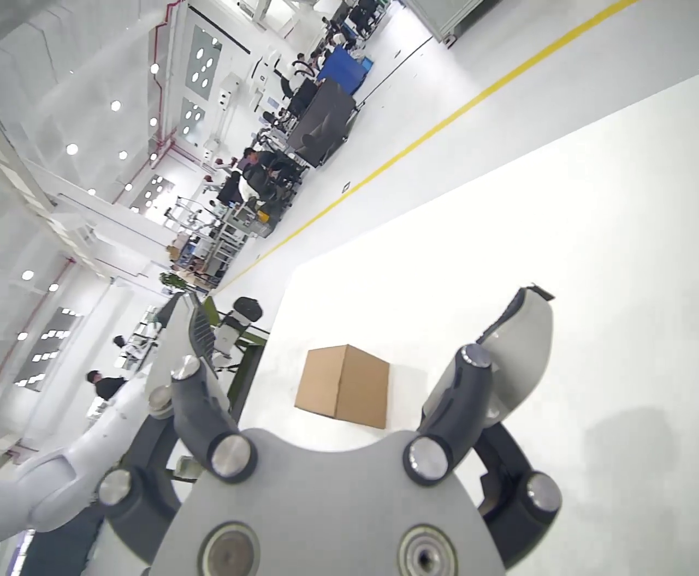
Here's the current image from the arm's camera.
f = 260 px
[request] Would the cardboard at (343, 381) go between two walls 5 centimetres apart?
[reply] no
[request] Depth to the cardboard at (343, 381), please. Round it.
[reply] Estimated at 30 centimetres.
